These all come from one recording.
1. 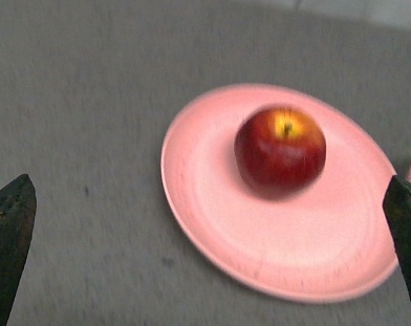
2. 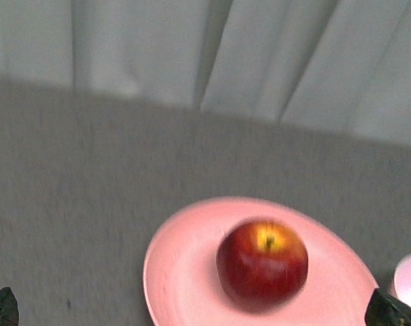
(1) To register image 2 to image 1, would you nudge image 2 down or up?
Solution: up
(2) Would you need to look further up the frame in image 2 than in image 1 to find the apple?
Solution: no
